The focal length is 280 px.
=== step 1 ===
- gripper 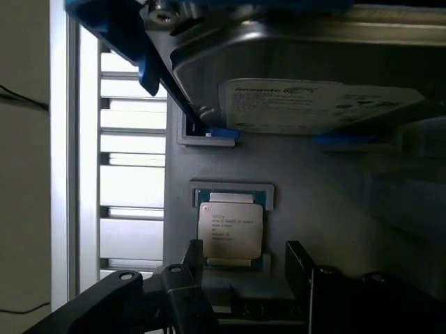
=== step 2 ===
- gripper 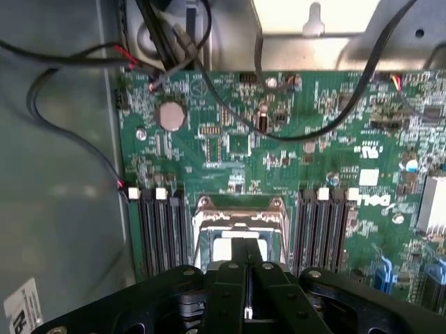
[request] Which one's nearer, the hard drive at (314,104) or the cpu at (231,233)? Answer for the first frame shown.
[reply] The hard drive.
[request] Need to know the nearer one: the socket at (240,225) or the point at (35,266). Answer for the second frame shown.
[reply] The point at (35,266), it seems.
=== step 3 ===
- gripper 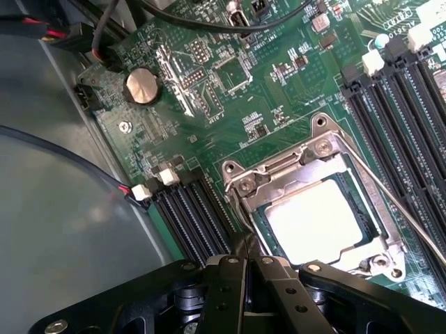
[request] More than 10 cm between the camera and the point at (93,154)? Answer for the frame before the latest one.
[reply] Yes.
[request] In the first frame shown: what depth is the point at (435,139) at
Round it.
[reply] Depth: 18 cm.
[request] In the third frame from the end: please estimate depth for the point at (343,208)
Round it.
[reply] Depth: 19 cm.
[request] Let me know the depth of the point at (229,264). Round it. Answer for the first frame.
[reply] 18 cm, roughly.
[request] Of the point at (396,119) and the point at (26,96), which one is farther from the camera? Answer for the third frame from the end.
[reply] The point at (26,96), by depth.
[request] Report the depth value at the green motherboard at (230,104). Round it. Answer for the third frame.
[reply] It's 16 cm away.
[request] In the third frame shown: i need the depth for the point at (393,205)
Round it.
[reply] Roughly 15 cm from the viewpoint.
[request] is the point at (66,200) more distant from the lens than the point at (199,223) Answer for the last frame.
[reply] No.
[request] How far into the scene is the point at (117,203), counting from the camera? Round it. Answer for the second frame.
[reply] The depth is 21 cm.
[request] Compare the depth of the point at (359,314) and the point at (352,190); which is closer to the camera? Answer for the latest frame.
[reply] Closer: the point at (359,314)
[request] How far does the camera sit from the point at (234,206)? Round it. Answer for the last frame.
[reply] The point at (234,206) sits about 16 cm away.
